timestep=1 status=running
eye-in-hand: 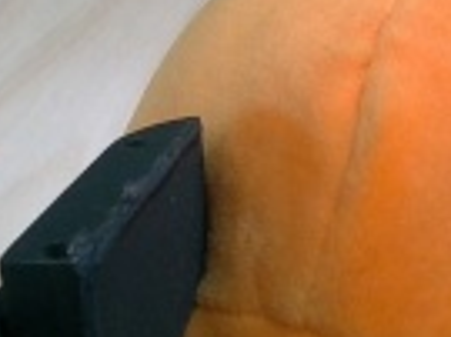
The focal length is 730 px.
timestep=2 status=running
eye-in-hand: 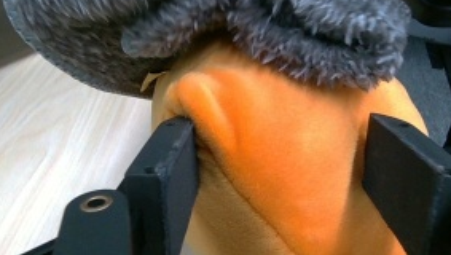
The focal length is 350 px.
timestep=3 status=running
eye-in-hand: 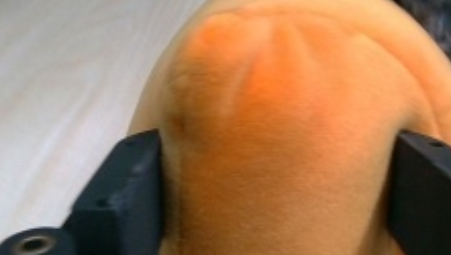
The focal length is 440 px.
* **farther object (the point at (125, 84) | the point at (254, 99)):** the point at (125, 84)
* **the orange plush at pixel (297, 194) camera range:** 8.3 cm
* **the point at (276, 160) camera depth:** 8.3 cm
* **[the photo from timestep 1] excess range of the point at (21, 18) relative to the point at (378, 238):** 15.7 cm
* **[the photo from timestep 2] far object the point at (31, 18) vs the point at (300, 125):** the point at (31, 18)
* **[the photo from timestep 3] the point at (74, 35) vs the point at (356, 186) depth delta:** 17.9 cm
